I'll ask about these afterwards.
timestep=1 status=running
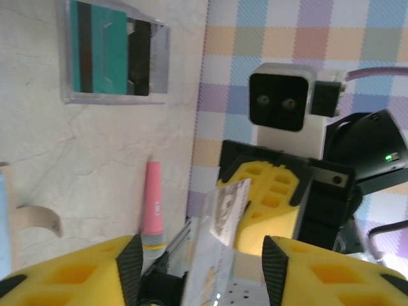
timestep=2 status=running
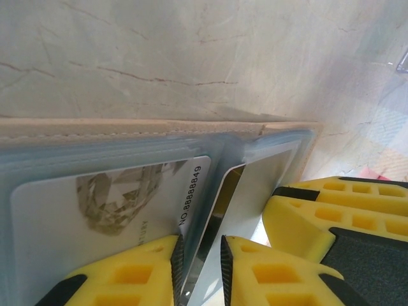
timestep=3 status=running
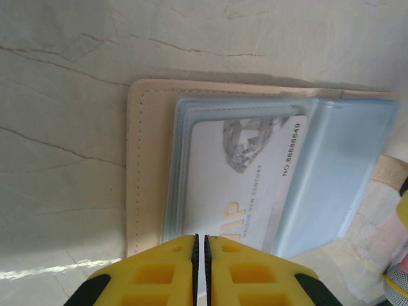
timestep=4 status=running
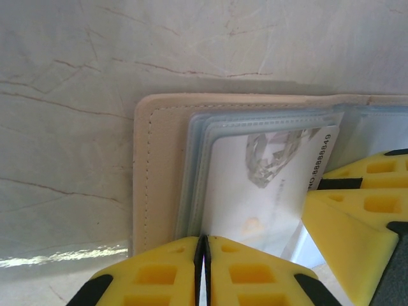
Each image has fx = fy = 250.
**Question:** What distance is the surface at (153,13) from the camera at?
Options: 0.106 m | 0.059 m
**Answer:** 0.059 m

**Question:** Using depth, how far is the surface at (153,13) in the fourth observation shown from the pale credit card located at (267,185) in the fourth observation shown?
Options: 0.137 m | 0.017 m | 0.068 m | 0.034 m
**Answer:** 0.068 m

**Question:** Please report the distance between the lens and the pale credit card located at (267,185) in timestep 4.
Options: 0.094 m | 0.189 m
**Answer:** 0.094 m

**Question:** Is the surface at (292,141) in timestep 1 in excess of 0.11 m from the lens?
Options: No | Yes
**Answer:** Yes

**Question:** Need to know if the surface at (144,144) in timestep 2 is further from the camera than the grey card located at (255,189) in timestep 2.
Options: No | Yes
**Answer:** No

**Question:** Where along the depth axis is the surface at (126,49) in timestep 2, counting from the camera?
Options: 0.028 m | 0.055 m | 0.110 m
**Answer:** 0.055 m

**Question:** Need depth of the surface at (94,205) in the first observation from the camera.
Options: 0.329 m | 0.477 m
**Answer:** 0.329 m

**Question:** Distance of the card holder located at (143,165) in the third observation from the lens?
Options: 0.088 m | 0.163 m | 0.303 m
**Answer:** 0.088 m

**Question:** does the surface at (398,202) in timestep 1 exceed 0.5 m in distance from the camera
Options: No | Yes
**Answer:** Yes

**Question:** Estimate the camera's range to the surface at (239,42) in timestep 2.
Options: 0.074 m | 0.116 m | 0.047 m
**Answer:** 0.074 m

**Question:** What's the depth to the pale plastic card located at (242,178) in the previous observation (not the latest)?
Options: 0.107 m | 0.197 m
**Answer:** 0.107 m

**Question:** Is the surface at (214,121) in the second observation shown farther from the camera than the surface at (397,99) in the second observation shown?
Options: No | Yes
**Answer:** No

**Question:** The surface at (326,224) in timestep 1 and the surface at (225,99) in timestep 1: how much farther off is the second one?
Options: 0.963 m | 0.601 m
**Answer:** 0.601 m

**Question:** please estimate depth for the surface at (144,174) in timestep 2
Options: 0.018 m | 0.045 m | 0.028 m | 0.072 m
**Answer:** 0.072 m

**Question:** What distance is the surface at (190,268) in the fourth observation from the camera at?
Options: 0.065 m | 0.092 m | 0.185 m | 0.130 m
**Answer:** 0.065 m

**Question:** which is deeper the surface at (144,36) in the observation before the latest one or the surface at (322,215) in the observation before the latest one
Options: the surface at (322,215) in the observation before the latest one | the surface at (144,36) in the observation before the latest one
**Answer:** the surface at (322,215) in the observation before the latest one

